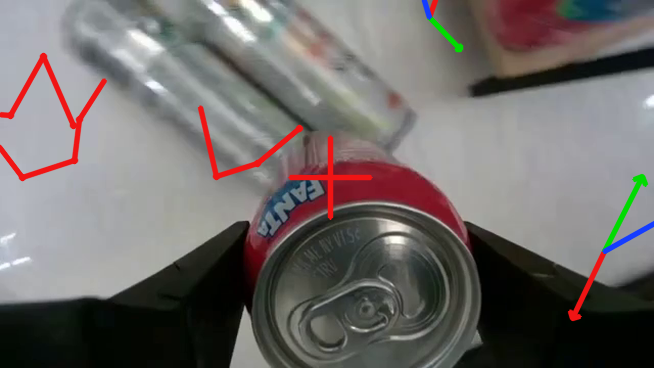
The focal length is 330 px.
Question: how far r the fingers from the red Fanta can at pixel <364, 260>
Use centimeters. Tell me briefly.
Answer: Around 3.5 centimetres, I'd say.

